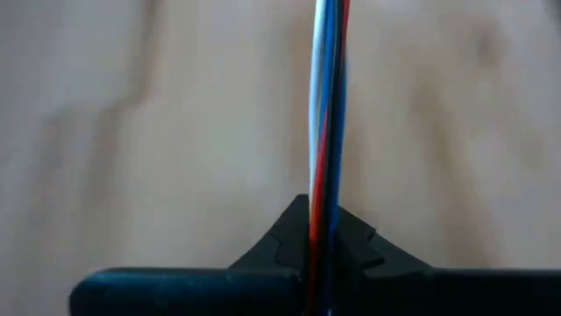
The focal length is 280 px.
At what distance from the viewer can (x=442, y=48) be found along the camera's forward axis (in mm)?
138

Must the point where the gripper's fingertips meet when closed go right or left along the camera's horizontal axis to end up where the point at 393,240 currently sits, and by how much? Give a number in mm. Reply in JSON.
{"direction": "right", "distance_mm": 31}

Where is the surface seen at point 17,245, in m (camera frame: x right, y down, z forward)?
(-0.086, 0.028, 0.092)

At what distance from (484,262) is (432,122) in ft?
0.191

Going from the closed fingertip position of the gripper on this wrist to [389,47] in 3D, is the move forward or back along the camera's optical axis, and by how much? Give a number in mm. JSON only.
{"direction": "forward", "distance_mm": 26}

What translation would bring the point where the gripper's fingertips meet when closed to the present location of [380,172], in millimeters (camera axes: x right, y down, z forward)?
(29, -14, 3)

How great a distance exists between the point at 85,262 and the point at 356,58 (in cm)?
13.3

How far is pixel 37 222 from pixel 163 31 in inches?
3.53

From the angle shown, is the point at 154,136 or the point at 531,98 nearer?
the point at 154,136

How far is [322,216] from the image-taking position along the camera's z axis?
83 millimetres

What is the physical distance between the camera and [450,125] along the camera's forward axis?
0.123 m

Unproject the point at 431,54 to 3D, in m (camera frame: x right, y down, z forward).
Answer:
(0.072, -0.051, 0.136)

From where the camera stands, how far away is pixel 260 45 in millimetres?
128

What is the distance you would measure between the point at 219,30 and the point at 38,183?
0.094 m

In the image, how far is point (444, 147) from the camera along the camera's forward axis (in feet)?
0.392

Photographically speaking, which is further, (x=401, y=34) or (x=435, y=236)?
(x=401, y=34)

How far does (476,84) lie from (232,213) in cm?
12.6

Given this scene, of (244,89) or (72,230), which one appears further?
(244,89)

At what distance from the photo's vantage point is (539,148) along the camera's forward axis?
123 millimetres

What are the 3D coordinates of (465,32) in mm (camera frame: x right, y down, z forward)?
(94, -65, 143)

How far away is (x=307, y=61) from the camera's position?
128mm

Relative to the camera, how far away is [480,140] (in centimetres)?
12.2

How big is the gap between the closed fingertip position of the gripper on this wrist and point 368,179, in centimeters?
2.6

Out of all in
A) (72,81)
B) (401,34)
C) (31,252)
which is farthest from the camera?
(401,34)

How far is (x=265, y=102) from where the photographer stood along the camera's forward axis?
0.389 feet

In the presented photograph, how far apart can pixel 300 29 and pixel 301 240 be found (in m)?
0.104

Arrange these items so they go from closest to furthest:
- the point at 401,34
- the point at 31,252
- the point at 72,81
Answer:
the point at 31,252, the point at 72,81, the point at 401,34
